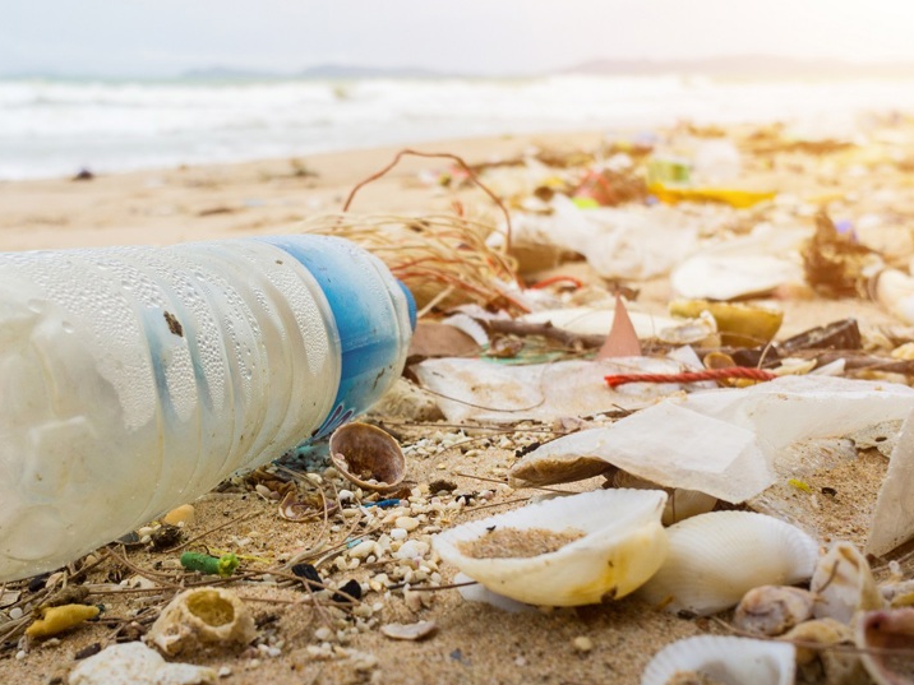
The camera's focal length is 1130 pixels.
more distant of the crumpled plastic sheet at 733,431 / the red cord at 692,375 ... The red cord
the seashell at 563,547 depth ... 25 cm
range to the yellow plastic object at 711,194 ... 94 cm
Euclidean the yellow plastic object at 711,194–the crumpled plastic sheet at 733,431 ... 70 cm
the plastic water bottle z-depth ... 27 cm
